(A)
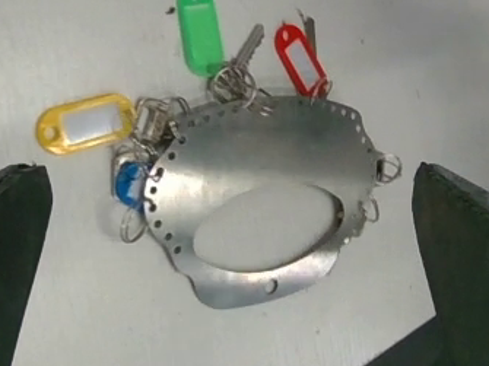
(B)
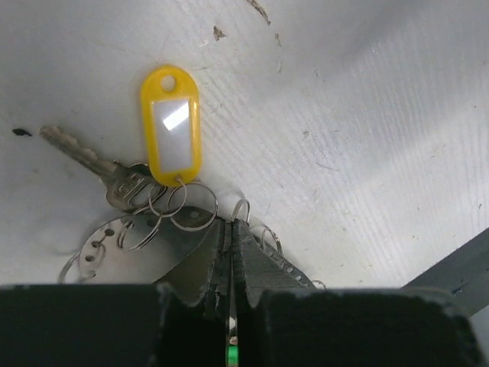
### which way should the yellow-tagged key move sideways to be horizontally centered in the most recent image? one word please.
Right.

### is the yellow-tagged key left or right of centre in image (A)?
Left.

